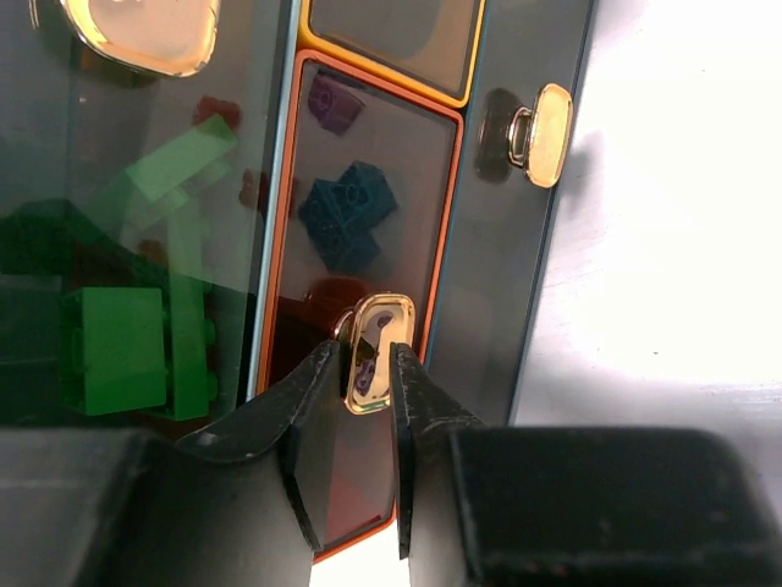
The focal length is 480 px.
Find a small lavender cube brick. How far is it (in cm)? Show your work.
Position in the image: (335, 107)
Endpoints: (309, 89), (352, 122)
Size in the image = √((352 - 309)² + (122 - 89)²) = 54 px
Real size ≈ 1.6 cm
Depth = focal length · real size / size in the image = 480 · 1.6 / 54 = 14.2 cm
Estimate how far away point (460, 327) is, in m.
0.201
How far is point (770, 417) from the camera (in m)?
0.176
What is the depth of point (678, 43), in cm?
19.6
